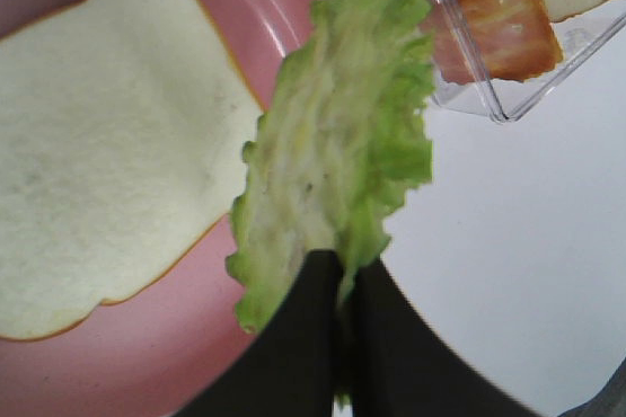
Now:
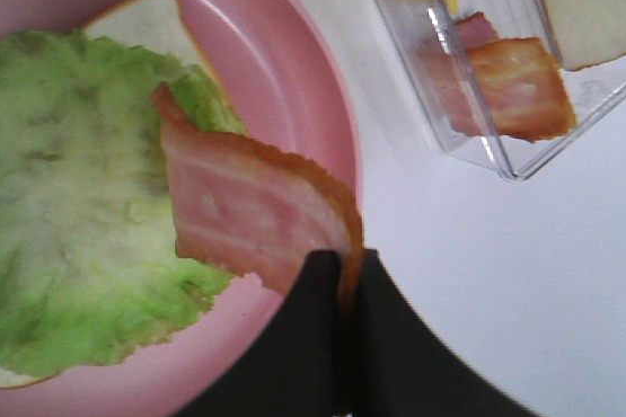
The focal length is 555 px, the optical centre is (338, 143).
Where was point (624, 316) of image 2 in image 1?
[619, 258]
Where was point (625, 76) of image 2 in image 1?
[607, 21]
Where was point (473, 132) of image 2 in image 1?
[464, 80]
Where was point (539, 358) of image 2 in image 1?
[540, 300]
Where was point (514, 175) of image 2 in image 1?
[506, 117]
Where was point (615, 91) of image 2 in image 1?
[597, 36]
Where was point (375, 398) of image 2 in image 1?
on the gripper
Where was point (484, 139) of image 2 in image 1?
[476, 85]
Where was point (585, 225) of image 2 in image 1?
[578, 172]
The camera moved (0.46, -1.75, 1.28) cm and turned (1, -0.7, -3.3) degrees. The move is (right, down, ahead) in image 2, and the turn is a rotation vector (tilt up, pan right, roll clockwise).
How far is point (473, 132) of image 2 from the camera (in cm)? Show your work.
Match in image 1: (464, 80)
Lens distortion: small
Without the rotation = (464, 80) rotated by (-1, 0.7, 3.3) degrees = (474, 97)
Parallax in y = 97 - 132 = -35 px
Pixels from centre = 97 - 143 = -46 px
Depth = (focal length * move down - pixels from centre * move ahead) / parallax = (555 * (-1.75) - (-46) * 1.28) / (-35) = (-971.25 - (-58.88)) / (-35) = -912.37 / (-35) = 26.1 cm
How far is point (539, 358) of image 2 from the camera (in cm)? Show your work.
Match in image 1: (540, 300)
Lens distortion: small
Without the rotation = (540, 300) rotated by (-1, 0.7, 3.3) degrees = (539, 323)
Parallax in y = 323 - 358 = -35 px
Pixels from centre = 323 - 143 = 180 px
Depth = (focal length * move down - pixels from centre * move ahead) / parallax = (555 * (-1.75) - 180 * 1.28) / (-35) = (-971.25 - 230.4) / (-35) = -1201.65 / (-35) = 34.3 cm
